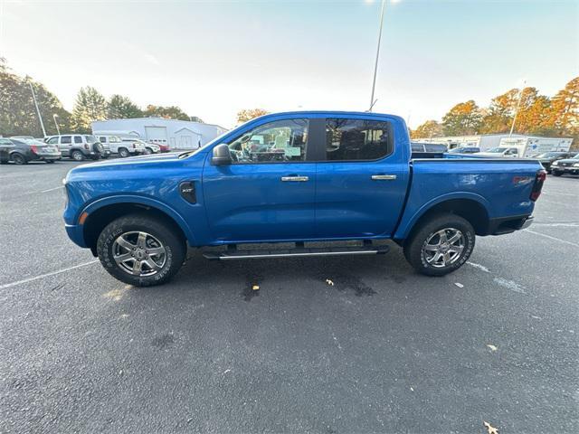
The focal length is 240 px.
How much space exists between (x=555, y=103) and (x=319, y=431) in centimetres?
6652

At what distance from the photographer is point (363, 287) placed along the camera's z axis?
2965 millimetres

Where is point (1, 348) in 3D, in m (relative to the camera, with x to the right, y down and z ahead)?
(-2.48, 1.13, 2.07)

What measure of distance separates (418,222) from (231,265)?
2.62 metres

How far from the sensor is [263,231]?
9.49ft

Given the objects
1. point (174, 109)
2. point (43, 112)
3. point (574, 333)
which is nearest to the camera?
point (574, 333)

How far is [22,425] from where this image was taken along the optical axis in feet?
4.90

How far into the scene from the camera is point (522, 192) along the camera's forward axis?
3092mm

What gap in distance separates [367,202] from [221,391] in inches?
91.9

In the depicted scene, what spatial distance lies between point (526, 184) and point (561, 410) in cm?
254

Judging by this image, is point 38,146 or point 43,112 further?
point 43,112

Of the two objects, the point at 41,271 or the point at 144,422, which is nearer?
the point at 144,422

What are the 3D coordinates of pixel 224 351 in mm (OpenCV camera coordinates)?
(-554, 1152, 2055)

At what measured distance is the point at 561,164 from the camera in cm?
1523

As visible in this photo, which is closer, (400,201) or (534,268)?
(400,201)

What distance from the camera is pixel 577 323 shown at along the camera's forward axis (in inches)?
95.9

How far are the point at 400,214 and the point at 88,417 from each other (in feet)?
10.9

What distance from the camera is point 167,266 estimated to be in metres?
2.87

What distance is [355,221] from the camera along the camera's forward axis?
296cm

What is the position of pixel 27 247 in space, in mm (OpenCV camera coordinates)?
(-4285, 496, 3922)

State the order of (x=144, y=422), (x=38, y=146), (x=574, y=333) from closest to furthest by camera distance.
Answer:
(x=144, y=422) < (x=574, y=333) < (x=38, y=146)

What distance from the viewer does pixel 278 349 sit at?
207 cm

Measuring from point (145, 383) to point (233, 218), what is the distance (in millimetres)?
1646
